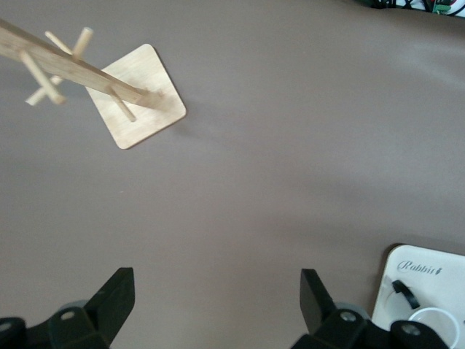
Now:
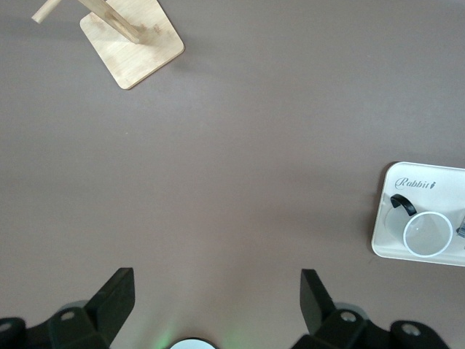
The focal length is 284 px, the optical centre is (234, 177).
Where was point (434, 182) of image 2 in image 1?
[440, 268]
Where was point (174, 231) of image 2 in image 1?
[161, 296]
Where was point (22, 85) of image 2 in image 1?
[22, 136]
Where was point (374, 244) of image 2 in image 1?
hidden
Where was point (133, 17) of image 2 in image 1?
[137, 80]
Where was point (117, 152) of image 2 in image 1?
[110, 210]
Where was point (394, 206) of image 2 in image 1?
[396, 291]
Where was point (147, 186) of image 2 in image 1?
[137, 247]
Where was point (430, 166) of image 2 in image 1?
[436, 251]
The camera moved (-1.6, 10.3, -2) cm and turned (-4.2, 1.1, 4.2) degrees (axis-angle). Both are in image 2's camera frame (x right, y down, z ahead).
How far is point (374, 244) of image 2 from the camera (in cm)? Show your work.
Same point in image 1: hidden, so can't triangulate
Depth by eye ≈ 63.8 cm
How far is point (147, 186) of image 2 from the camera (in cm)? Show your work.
Same point in image 1: (137, 247)
Lens distortion: small
Corrected for the turn = (137, 247) rotated by (4.2, -1.1, -4.2) degrees = (137, 233)
Disparity in y = 233 - 186 = 47 px
Pixels from centre = 233 - 177 = 56 px
Depth = (focal length × move down - pixels from centre × move ahead) / disparity = (284 × 10.3 - 56 × (-2)) / 47 = (2925.2 - (-112)) / 47 = 3037.2 / 47 = 64.6 cm
